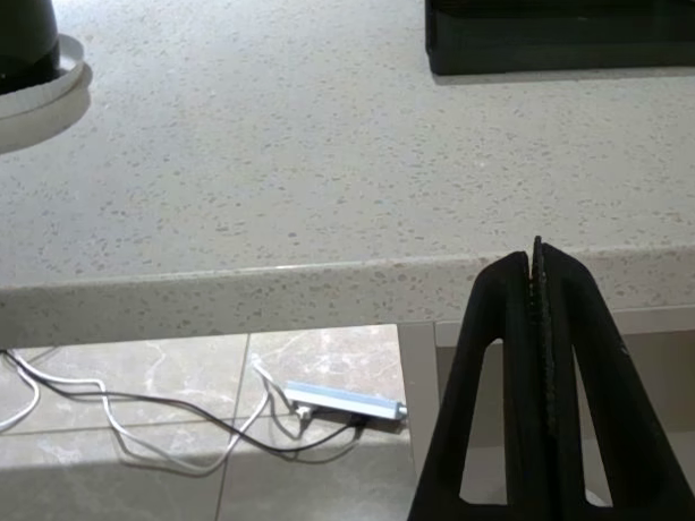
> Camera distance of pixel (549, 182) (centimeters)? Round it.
36 cm
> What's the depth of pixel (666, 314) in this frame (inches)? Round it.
13 in
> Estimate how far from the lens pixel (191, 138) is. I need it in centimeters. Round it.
44 cm
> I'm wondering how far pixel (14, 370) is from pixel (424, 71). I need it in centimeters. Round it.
141 cm
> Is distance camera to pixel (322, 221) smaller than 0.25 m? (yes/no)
No
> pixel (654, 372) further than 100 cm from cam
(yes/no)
No
